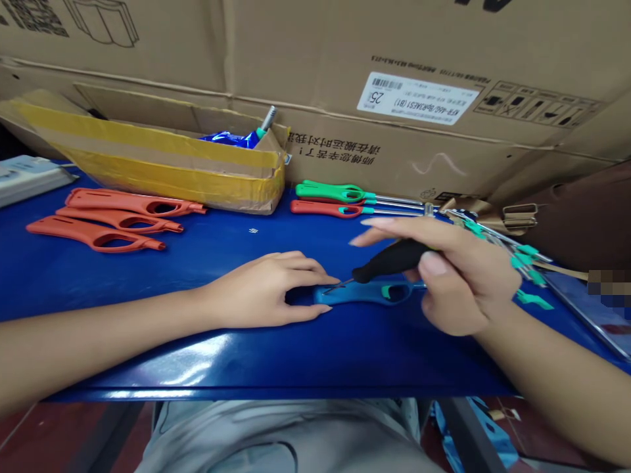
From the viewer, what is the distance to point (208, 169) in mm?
244

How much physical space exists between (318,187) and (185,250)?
25.5 centimetres

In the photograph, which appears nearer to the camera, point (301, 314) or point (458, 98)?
point (301, 314)

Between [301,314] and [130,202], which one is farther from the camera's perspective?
[130,202]

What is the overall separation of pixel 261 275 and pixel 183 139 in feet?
0.670

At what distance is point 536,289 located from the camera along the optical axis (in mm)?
361

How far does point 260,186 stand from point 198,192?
9.0cm

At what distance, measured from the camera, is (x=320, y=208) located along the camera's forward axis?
36.7 centimetres

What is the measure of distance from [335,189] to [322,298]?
0.866ft

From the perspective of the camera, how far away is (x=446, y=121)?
308 mm

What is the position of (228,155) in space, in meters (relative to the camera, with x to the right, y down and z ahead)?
(-0.096, -0.117, 0.227)

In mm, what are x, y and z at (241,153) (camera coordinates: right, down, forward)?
(-81, -119, 225)

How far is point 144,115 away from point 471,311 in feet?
1.519

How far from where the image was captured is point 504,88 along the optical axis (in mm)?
275

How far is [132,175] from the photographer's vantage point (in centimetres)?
26.5

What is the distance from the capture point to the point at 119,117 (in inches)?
11.30

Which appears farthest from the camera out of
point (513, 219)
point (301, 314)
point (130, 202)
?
point (513, 219)

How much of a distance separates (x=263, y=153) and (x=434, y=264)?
0.705 feet

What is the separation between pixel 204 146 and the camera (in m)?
0.219

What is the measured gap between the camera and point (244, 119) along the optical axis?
285 millimetres

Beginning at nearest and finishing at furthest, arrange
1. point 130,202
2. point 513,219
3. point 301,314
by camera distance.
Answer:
point 301,314 → point 130,202 → point 513,219

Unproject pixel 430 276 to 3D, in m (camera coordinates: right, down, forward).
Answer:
(0.066, 0.030, 0.125)
